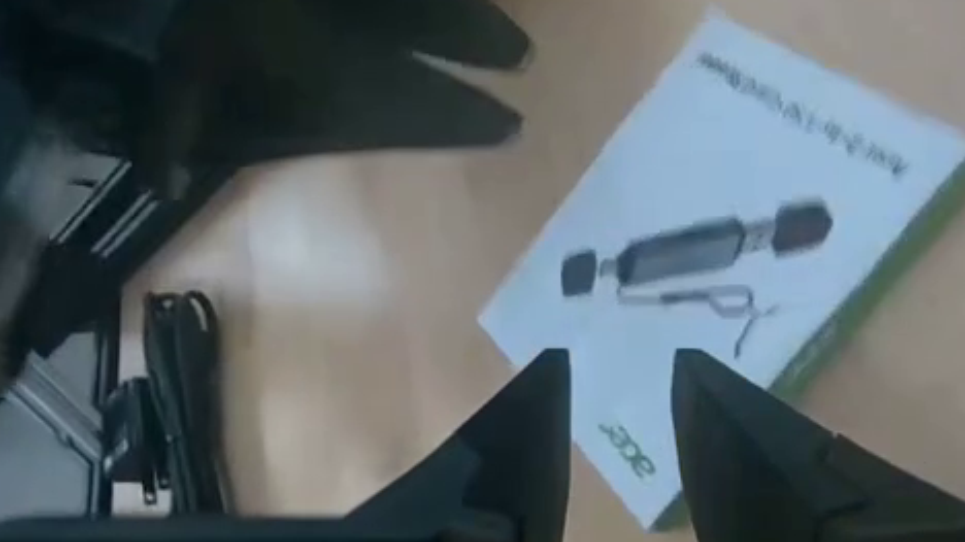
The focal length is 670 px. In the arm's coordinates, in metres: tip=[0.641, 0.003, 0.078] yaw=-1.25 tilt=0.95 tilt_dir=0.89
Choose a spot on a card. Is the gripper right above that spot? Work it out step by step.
Card: at (726, 254)
Going straight down, the gripper lands at: (776, 440)
Error right in the image ≈ 0.001 m
Error up in the image ≈ 0.043 m
Image right, in the arm's axes = (cos(yaw), sin(yaw)) = (cos(-1.25), sin(-1.25)) = (0.315, -0.949)
Image up, in the arm's axes = (-sin(yaw), cos(yaw)) = (0.949, 0.315)
Move = error right × image right + error up × image up = 0.001 × (0.315, -0.949) + 0.043 × (0.949, 0.315) = (0.041, 0.013) m
New position = tip + move = (0.641, 0.003) + (0.041, 0.013) = (0.682, 0.016) m
Length of the move = √(0.041² + 0.013²) = 0.043 m
Lined up (within 0.02 m)? 0.043 ≥ 0.02, so no
